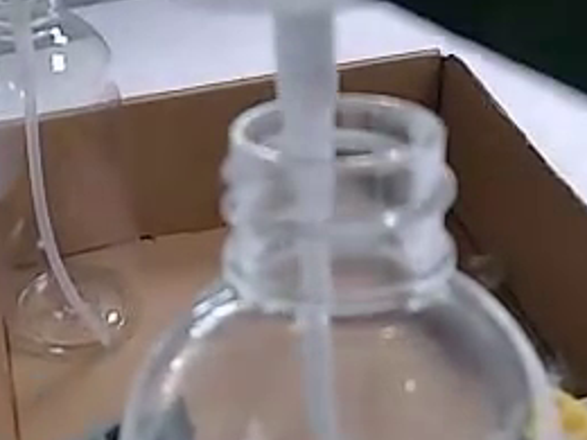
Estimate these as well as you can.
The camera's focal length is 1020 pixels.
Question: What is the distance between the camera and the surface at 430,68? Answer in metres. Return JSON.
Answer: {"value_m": 0.342}

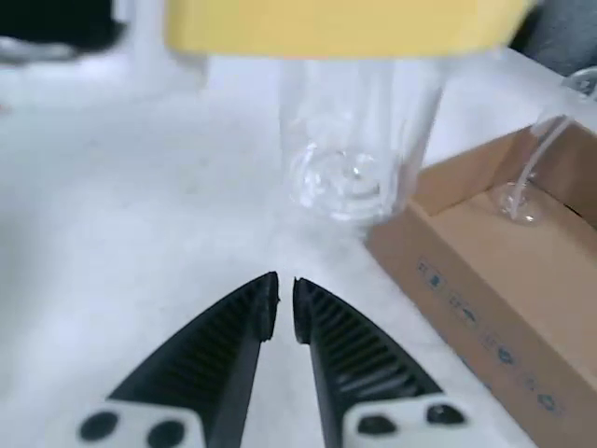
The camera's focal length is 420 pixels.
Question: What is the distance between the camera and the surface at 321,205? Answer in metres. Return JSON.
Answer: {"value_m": 0.276}

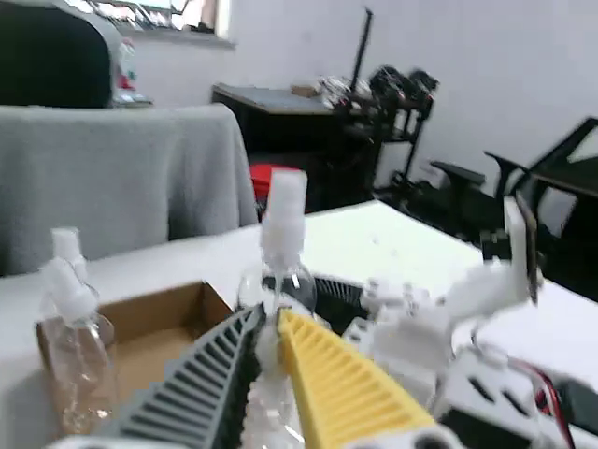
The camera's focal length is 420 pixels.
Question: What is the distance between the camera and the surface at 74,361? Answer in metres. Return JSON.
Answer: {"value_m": 0.320}

